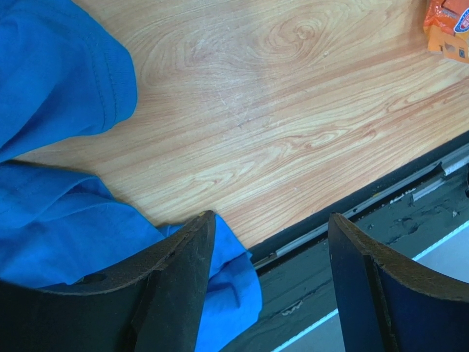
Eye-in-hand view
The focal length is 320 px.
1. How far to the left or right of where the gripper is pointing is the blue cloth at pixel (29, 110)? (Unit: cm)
Something like 12 cm left.
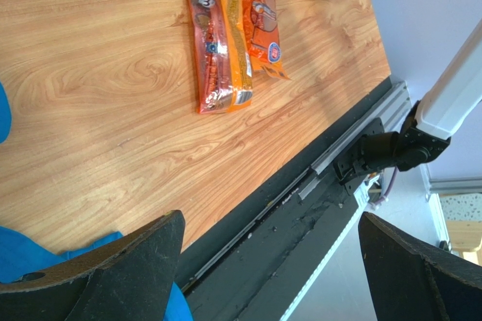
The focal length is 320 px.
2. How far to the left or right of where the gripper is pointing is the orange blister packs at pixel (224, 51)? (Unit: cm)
Something like 5 cm left.
